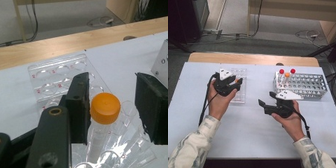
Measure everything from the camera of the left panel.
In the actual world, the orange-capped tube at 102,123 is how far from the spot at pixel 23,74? approximately 22.7 centimeters
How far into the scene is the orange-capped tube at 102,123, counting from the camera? approximately 11.2 centimeters
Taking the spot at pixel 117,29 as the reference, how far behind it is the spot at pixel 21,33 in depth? approximately 103.8 centimeters
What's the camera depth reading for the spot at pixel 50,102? approximately 17.2 centimeters
